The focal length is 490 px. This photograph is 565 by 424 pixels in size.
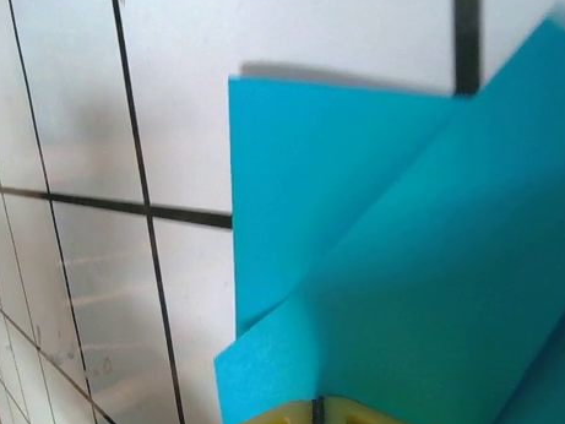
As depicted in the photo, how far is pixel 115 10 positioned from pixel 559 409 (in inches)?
5.29

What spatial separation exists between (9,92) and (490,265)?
242mm

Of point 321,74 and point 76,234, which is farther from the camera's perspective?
point 76,234

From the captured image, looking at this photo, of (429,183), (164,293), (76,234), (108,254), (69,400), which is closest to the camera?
(429,183)

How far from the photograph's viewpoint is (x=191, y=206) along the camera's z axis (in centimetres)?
12.1

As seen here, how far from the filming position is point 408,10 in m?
0.066

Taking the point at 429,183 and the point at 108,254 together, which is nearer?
the point at 429,183

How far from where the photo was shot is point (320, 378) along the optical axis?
0.284ft

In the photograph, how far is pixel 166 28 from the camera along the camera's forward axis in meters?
0.115

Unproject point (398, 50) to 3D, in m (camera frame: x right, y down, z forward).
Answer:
(0.016, -0.022, 0.068)

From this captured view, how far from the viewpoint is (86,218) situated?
18.5 centimetres

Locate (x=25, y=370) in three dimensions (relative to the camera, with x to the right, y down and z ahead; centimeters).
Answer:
(-19.3, 11.9, 36.4)

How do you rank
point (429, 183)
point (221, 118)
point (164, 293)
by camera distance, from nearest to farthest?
point (429, 183) → point (221, 118) → point (164, 293)

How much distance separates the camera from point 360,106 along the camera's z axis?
0.072m

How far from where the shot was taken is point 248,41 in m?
0.093

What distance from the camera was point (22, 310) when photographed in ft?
1.057

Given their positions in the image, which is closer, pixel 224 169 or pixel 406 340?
pixel 406 340

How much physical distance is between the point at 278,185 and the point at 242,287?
0.028 metres

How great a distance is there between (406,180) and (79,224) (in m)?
0.159

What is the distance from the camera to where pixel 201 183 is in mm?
115

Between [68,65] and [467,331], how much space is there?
157 millimetres

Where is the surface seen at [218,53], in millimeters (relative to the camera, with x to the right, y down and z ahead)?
(-13, -32, 101)

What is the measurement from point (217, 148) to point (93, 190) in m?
0.083
